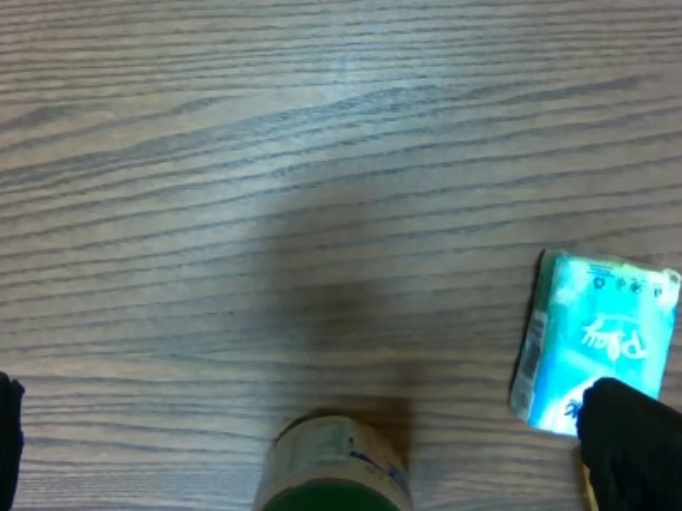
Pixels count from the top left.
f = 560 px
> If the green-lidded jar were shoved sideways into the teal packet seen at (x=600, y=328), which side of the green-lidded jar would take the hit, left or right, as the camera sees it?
right
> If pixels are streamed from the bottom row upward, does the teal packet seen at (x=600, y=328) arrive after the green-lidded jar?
yes
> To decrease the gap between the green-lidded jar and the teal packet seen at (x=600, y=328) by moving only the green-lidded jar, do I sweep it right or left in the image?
right
